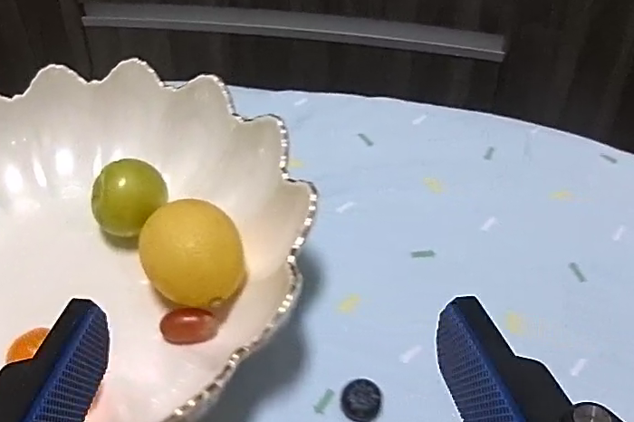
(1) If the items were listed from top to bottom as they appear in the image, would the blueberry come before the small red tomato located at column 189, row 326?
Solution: no
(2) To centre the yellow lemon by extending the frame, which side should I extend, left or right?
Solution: left
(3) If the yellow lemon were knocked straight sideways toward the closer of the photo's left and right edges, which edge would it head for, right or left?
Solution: left
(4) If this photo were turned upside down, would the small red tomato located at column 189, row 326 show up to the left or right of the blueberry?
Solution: right
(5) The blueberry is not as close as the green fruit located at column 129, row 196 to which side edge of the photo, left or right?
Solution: left
